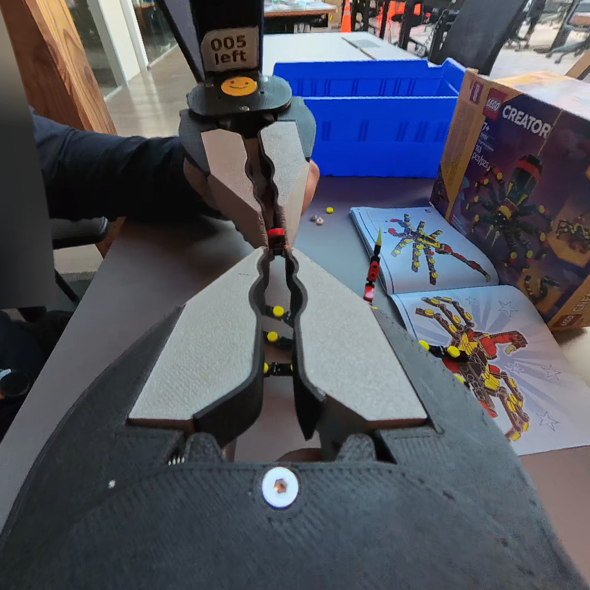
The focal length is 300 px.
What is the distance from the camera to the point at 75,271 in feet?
4.43

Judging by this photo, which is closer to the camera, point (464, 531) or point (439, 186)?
point (464, 531)

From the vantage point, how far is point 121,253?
0.31 m

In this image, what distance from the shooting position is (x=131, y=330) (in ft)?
0.81

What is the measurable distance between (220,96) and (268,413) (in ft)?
0.72

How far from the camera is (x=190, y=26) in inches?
36.74

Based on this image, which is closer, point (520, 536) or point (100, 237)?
point (520, 536)

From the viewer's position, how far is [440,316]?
0.25m

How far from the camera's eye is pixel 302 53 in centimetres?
120.6

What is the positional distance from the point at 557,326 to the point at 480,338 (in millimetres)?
60

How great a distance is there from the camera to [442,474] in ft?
0.19

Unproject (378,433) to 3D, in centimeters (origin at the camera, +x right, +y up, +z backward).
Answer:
(1.7, -2.8, -6.5)

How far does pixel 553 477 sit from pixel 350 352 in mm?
188

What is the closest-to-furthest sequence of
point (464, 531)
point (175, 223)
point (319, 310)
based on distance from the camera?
1. point (464, 531)
2. point (319, 310)
3. point (175, 223)

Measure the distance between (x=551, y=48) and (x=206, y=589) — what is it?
6071mm

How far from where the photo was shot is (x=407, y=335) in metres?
0.09

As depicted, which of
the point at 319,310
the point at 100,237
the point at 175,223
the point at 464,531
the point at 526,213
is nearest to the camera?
the point at 464,531

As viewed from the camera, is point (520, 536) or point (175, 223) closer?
point (520, 536)

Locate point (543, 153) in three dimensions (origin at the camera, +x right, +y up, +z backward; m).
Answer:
(0.171, 0.099, -0.216)

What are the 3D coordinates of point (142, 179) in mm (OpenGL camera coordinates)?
(-165, 124, -309)

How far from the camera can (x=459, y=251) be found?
301 millimetres

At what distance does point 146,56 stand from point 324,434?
651.0 cm

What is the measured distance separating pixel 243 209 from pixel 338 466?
5.26 inches
